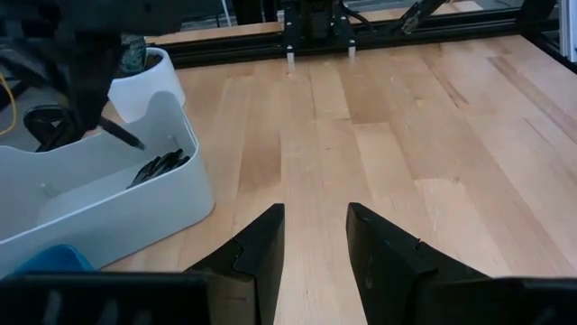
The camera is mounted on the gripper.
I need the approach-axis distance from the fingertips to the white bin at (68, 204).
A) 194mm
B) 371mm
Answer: A
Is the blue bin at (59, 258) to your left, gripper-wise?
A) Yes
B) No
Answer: A
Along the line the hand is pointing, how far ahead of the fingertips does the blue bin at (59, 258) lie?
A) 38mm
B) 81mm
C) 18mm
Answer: B
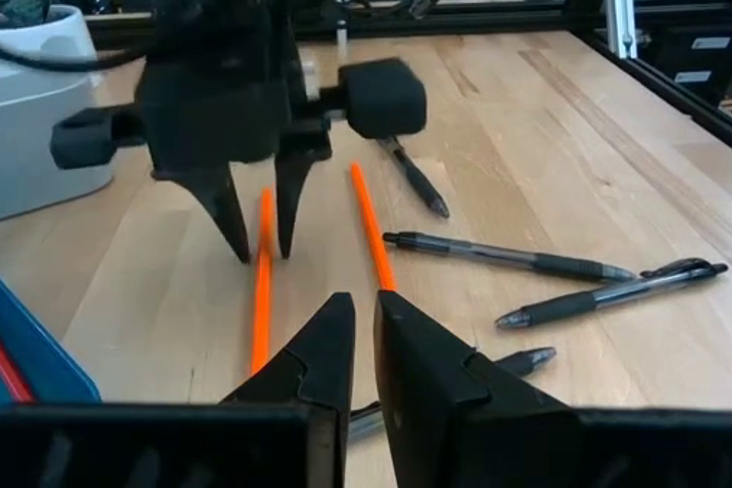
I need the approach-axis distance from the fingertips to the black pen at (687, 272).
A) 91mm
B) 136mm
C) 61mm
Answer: B
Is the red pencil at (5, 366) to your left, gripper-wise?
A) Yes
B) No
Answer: A
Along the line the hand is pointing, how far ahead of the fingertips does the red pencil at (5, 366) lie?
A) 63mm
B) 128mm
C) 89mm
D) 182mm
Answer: C
